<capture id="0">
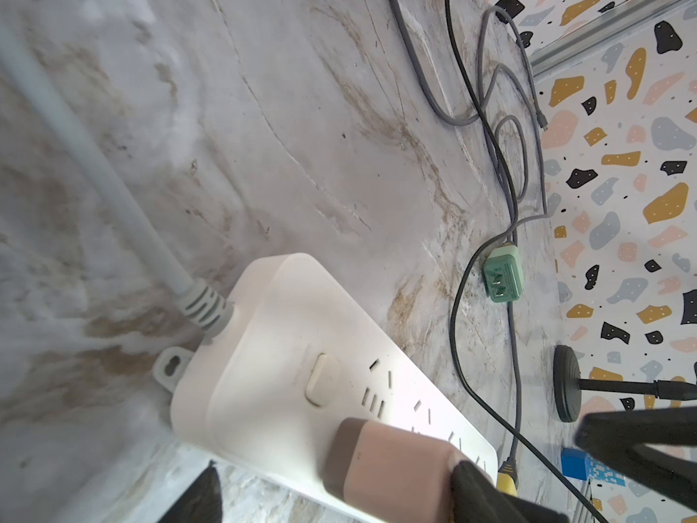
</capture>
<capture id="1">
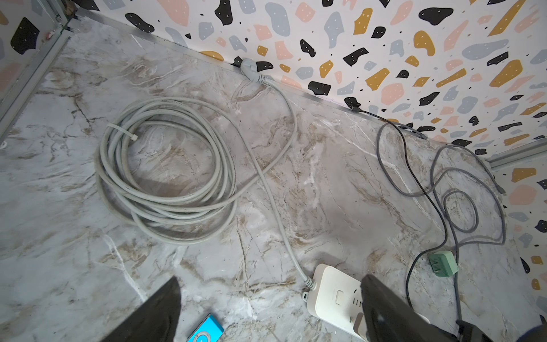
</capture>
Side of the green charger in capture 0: right.
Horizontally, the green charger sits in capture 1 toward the right.
